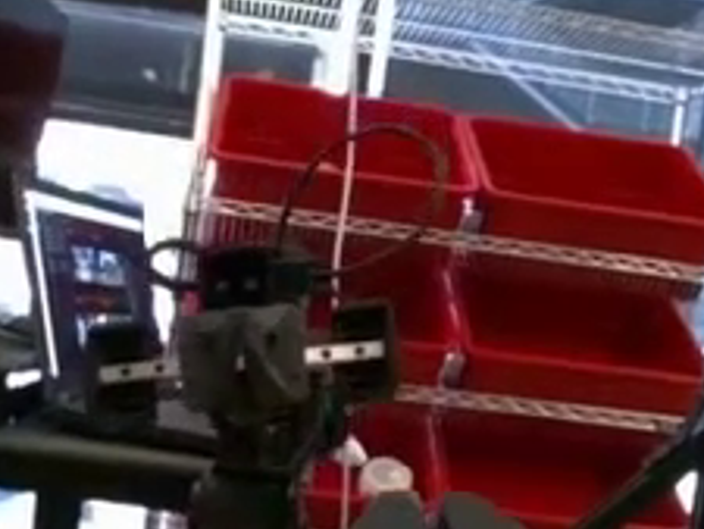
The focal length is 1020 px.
The distance between the lens and the surface at (223, 377) is 2 feet.
In this photo, of the surface at (664, 345) and the surface at (82, 455), the more distant one is the surface at (664, 345).
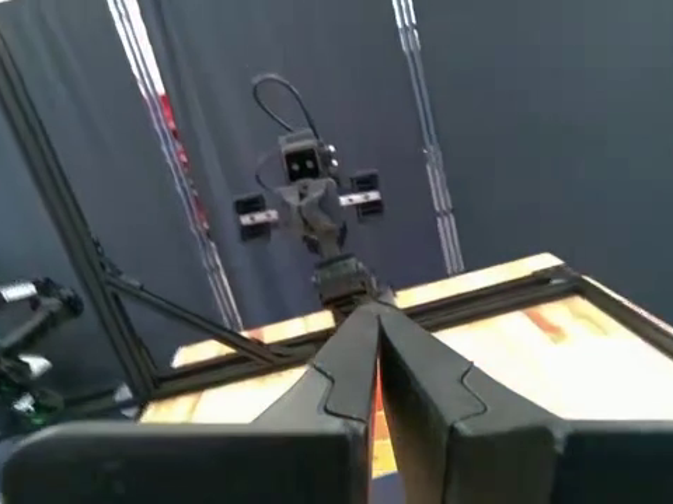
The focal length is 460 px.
The distance between the lens and the surface at (185, 118) is 4 feet.
In this photo, of the surface at (597, 212) and the surface at (97, 314), the more distant one is the surface at (597, 212).
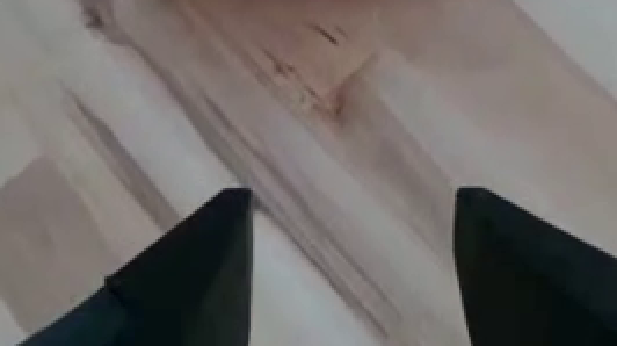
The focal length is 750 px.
The distance between the lens and the surface at (52, 177) is 1 foot.
In this photo, of the surface at (536, 240) and the surface at (35, 323), the more distant one is the surface at (35, 323).
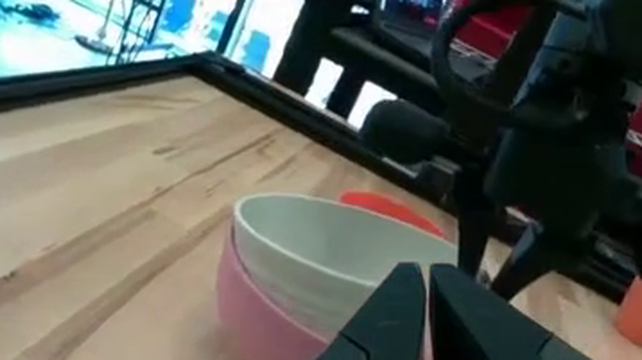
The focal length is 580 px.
In this photo, of the surface at (366, 45) and the surface at (343, 353), the more distant one is the surface at (366, 45).
